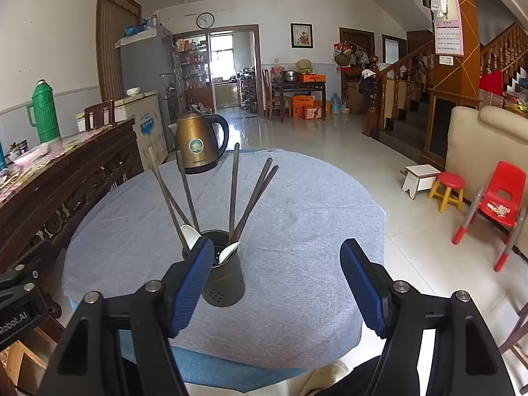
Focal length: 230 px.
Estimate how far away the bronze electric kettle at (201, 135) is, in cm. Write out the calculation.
Physical span ~ 21.4 cm
Edges: (195, 173), (205, 114)
Span in the image = sqrt((205 - 195)**2 + (173 - 114)**2) = 60 px
Depth = focal length * physical span / span in the image = 230 * 21.4 / 60 = 82.0 cm
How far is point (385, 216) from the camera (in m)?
0.530
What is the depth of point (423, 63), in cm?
277.9
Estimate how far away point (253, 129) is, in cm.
377.3
